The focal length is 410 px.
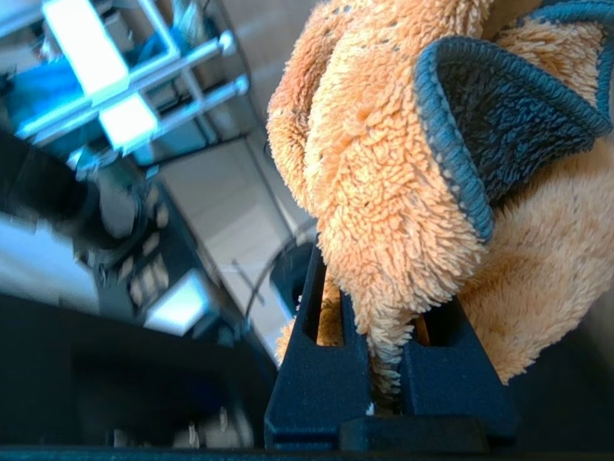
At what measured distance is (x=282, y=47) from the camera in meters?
0.82

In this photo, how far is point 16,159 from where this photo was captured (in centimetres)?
45.1

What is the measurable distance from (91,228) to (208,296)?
176 millimetres

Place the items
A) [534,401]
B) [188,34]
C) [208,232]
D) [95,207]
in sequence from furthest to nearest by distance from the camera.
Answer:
[208,232] → [188,34] → [95,207] → [534,401]

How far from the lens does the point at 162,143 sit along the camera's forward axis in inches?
82.42

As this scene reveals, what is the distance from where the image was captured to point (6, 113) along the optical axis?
4.869ft

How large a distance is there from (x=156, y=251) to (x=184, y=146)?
1724mm

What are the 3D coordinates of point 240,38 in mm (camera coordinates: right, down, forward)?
(-175, -508, 1099)

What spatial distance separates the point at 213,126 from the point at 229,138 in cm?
11.7

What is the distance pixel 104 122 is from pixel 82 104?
0.19 metres

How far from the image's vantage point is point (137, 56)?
1.54 metres

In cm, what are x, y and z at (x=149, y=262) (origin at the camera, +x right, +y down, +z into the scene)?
(-19.9, 4.1, 53.4)

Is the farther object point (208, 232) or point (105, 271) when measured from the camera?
point (208, 232)

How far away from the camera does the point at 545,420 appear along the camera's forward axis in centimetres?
36.9

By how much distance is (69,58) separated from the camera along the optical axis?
144.0 cm

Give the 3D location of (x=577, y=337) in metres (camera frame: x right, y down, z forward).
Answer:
(0.282, 0.111, 0.404)

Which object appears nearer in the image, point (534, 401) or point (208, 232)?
point (534, 401)

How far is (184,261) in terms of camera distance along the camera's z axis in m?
0.51

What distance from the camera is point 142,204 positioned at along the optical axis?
57.6 cm

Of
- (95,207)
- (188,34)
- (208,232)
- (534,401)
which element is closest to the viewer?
(534,401)

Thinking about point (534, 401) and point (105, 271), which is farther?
point (105, 271)

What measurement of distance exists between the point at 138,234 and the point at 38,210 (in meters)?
0.12

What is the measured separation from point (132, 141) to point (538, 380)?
128.4 cm
